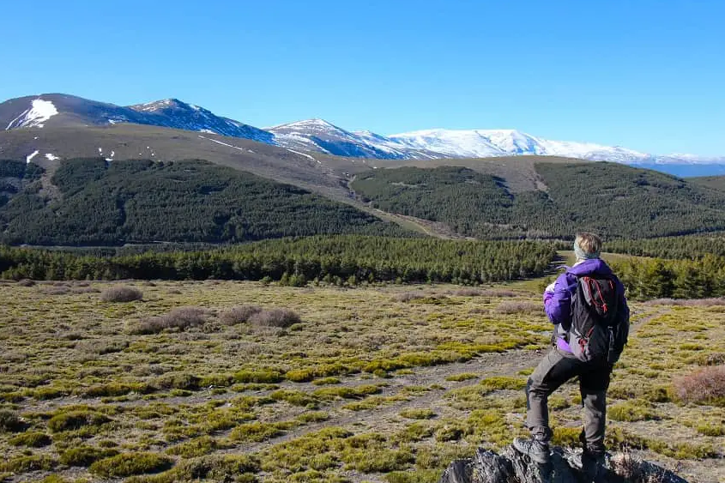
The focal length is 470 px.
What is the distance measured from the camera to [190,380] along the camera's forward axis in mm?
22410

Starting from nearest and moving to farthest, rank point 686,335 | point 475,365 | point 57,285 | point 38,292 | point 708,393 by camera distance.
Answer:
1. point 708,393
2. point 475,365
3. point 686,335
4. point 38,292
5. point 57,285

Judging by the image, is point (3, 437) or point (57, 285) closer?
point (3, 437)

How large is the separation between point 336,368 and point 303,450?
11.3 m

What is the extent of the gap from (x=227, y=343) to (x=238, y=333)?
3851 mm

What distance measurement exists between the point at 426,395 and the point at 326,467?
8.59 meters

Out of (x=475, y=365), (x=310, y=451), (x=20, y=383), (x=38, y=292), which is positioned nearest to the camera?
(x=310, y=451)

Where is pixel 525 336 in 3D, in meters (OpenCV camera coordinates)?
(12.03, 7.05, 35.35)

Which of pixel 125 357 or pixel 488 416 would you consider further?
pixel 125 357

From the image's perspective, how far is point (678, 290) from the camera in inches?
3104

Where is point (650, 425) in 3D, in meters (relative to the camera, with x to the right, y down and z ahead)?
(9.17, 5.84, 15.40)

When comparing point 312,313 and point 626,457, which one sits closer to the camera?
point 626,457

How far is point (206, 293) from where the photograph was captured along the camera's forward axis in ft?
224

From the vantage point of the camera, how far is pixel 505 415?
55.1 feet

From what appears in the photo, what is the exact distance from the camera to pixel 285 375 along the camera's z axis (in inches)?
950

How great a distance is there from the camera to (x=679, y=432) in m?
14.4

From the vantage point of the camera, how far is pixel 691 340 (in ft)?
104

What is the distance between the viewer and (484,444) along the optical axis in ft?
46.6

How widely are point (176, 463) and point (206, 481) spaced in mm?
1810

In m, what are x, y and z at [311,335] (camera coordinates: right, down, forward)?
(-3.95, 7.14, 36.07)

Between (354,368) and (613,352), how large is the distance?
64.0ft

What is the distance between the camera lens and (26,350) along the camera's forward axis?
27819 mm

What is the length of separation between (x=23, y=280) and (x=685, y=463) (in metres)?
86.4
